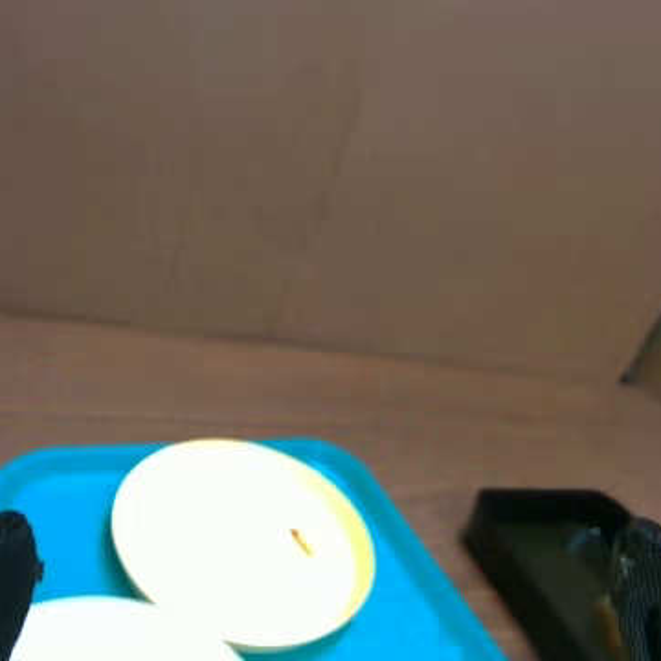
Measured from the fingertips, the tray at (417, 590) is 39.2cm away.
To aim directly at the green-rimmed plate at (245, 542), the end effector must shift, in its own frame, down.
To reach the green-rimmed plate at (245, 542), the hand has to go left.
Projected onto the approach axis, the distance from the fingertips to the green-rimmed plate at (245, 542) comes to 24.6cm.
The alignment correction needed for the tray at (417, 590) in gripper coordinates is 7.1cm to the right and 29.7cm down.
